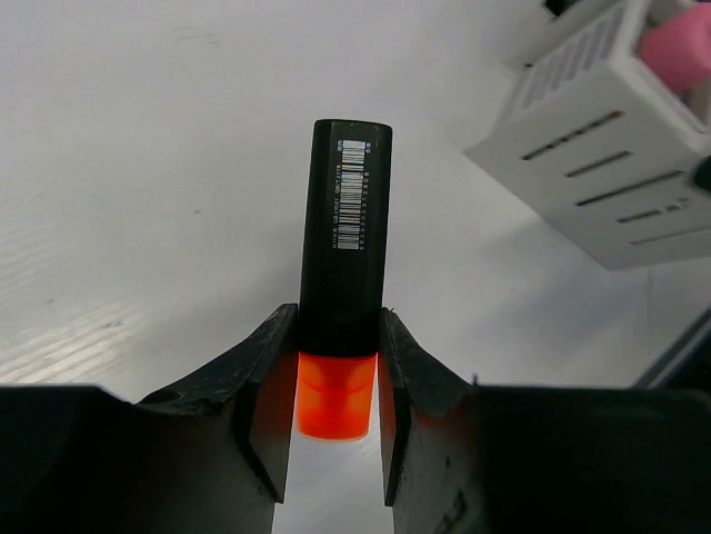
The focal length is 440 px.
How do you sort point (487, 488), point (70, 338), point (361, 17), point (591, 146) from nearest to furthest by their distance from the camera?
point (487, 488) → point (70, 338) → point (591, 146) → point (361, 17)

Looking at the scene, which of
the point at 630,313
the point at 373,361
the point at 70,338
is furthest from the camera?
the point at 630,313

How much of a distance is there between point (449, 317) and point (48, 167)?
0.264 m

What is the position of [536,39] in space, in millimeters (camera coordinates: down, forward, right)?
(-187, 349, 146)

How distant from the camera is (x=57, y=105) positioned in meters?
0.234

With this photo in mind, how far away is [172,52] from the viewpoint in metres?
0.267

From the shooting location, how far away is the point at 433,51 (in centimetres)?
36.1

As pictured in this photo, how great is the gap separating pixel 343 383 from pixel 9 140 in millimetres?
241

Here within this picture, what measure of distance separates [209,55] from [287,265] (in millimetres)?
144

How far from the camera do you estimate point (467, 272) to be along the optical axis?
13.18 inches

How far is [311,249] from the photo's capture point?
134 millimetres

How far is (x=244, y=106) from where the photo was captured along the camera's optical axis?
28.1 centimetres

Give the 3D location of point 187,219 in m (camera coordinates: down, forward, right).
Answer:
(-0.030, 0.253, -0.098)

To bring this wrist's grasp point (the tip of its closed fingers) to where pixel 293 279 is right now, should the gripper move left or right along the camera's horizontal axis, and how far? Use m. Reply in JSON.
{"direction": "left", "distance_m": 0.033}

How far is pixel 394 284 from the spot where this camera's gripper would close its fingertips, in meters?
0.159

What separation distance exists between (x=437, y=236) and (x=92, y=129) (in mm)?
231

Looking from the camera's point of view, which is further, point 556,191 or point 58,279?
point 556,191

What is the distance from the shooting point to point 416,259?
31.6cm

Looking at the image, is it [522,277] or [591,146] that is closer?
[591,146]

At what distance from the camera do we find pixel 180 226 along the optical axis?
251 mm

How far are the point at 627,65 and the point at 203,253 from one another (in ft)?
0.859

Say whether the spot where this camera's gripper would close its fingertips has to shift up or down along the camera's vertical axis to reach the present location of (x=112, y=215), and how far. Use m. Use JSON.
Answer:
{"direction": "up", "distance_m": 0.047}

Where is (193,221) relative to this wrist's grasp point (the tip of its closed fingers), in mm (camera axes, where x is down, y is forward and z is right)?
(-45, 105, -88)

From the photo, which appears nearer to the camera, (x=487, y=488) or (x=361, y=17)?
(x=487, y=488)

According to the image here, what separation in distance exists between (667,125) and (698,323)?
0.297 m

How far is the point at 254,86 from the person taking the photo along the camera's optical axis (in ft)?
0.939

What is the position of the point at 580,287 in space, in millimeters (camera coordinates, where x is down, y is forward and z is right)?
(15, 387, 201)
